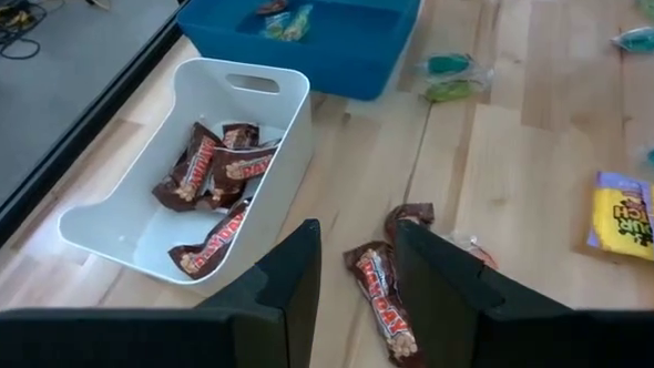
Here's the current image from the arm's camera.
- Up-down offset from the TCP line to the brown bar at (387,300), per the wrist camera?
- Down by 0.119 m.
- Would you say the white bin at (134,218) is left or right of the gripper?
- Left.
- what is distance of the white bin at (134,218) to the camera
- About 0.318 m.
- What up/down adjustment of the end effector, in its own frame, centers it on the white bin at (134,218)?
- Down by 0.093 m.
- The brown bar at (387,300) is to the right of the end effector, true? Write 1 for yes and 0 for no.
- 1
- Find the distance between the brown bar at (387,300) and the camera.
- About 0.256 m.
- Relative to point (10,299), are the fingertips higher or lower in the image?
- Higher.
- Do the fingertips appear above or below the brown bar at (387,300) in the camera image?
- Above.
